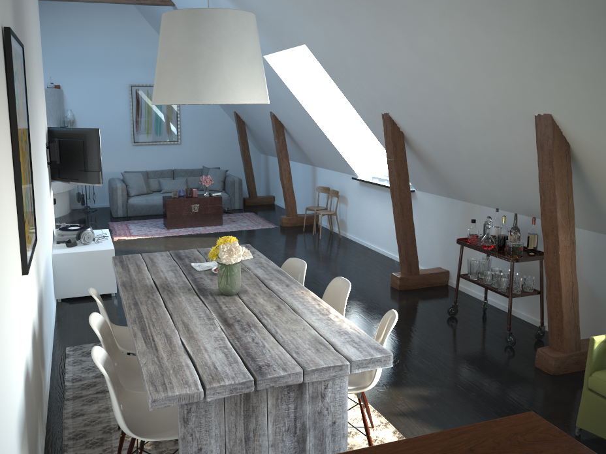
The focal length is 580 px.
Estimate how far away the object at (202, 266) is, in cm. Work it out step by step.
Edges: (191, 266), (217, 263)
Actual span ≈ 18.9 cm
Span in pixels = √((217 − 191)² + (266 − 263)²) = 26 px
Distance = focal length × actual span / span in pixels = 580 × 18.9 / 26 = 421.6 cm
